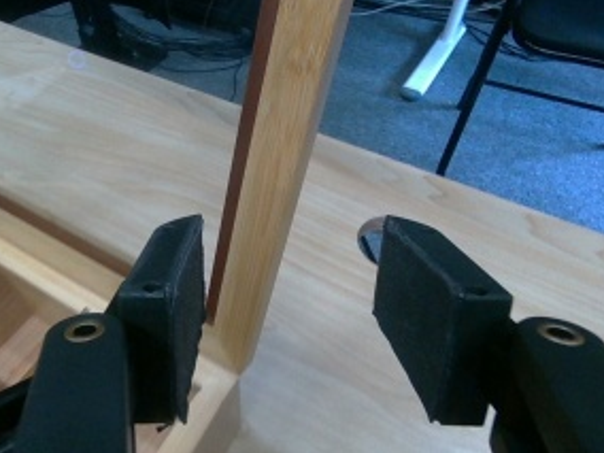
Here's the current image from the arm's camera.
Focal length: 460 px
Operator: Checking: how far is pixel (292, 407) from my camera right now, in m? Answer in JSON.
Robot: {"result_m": 0.263}
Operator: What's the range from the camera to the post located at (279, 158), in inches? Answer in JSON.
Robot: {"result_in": 6.0}
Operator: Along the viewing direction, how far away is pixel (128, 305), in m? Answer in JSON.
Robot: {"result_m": 0.069}
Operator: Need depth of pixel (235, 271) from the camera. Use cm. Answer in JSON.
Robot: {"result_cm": 17.8}
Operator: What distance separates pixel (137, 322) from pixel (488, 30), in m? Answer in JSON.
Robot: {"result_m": 1.898}
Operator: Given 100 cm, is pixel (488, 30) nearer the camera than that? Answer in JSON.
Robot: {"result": false}
